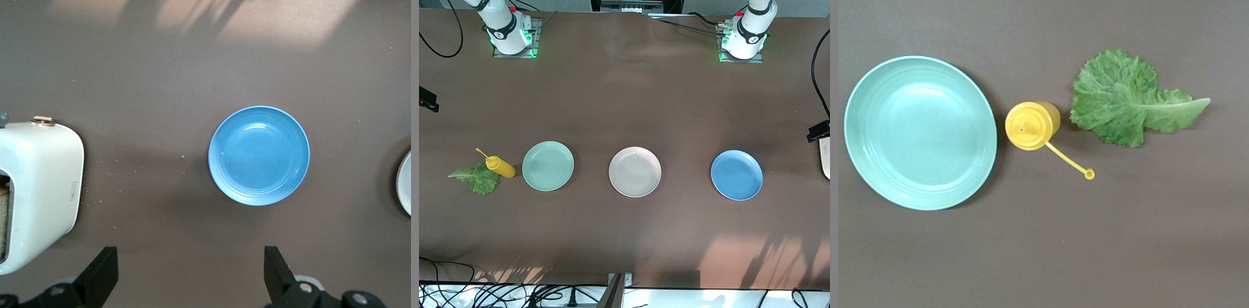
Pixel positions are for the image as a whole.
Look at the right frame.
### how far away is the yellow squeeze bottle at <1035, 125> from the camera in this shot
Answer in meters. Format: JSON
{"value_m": 0.406}

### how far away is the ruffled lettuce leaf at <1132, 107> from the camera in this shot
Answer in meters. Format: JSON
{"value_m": 0.518}

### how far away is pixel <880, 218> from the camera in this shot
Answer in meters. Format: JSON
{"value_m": 0.606}

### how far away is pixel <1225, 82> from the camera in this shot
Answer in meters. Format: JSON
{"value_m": 0.514}

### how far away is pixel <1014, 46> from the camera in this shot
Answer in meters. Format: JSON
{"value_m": 0.546}

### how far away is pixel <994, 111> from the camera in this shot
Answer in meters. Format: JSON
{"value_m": 0.562}

